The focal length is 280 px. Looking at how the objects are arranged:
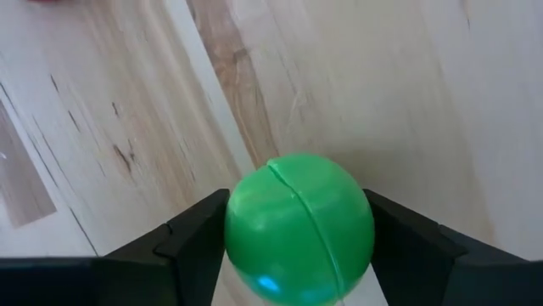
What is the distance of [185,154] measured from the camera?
123 mm

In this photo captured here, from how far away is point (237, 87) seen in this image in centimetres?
12.0

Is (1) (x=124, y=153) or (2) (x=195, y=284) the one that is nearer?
(2) (x=195, y=284)

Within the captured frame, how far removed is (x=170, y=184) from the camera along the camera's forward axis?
124 mm

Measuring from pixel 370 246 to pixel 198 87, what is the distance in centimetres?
9.2

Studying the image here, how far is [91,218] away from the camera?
12.4 centimetres

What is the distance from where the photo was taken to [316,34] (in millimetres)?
119

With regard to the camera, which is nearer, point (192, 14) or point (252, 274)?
point (252, 274)

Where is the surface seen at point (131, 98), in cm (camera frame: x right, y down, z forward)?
(-6.2, -2.5, 12.0)

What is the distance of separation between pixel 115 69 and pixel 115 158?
0.128ft

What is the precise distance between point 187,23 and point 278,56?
42mm

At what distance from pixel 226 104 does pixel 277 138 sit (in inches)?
1.05

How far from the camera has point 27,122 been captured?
0.119m

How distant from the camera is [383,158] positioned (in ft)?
0.410

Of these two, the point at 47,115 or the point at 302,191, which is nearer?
the point at 302,191

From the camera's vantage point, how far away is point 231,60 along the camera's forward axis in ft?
0.391

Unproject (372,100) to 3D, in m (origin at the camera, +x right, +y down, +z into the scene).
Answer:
(0.044, -0.024, 0.122)

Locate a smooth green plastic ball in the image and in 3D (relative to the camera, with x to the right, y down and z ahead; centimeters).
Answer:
(299, 229), at (0.7, 2.1, 8.0)
